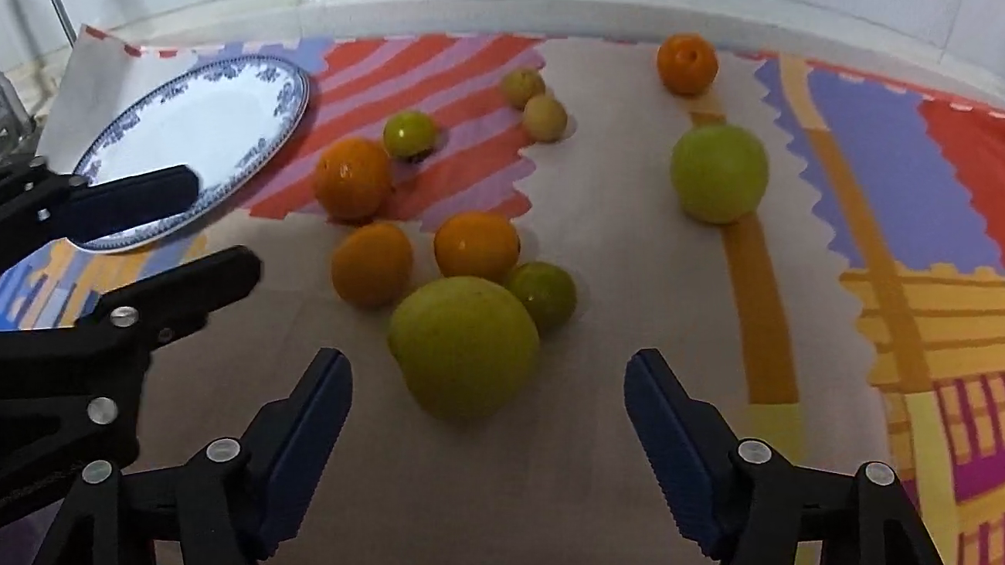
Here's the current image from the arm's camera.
### If the yellow-green fruit at (462, 341) were mistakenly moved to exactly where the big green fruit at (719, 166) is, would it shift to the right or left?
right

### Interpolating halfway from the yellow-green fruit at (462, 341) toward the big green fruit at (719, 166), is the new point to the left or right of where you started?
right

